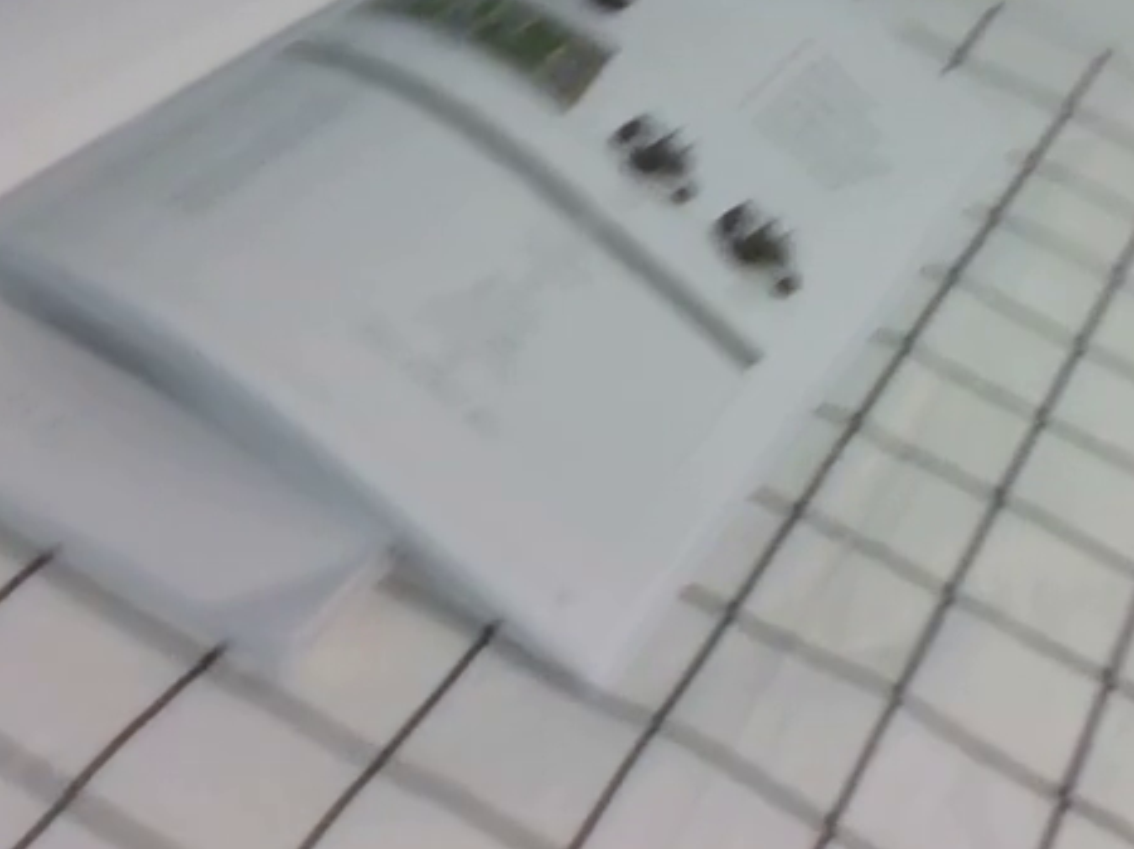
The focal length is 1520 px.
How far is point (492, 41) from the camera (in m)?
0.484
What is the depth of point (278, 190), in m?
0.415
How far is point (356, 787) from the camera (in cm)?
34.4
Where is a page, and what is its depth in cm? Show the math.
Position in the image: (522, 250)
Edges: (301, 32), (812, 396)
Span in pixels = sqrt((812 - 301)^2 + (396 - 32)^2) = 627 px
Actual span: about 19.3 cm
Distance from the camera = focal length * actual span / span in pixels = 1520 * 19.3 / 627 = 46.8 cm
